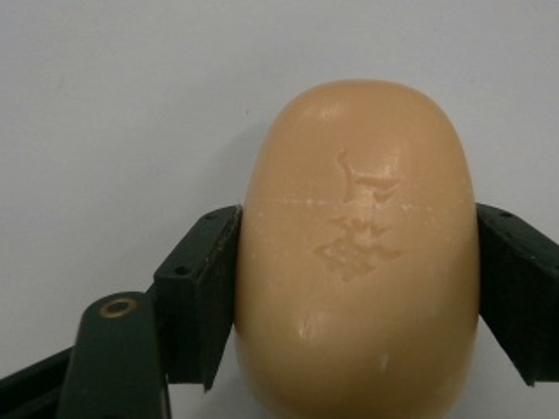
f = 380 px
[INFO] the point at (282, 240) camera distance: 81 millimetres
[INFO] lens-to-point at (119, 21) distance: 176 millimetres
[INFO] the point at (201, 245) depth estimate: 81 millimetres
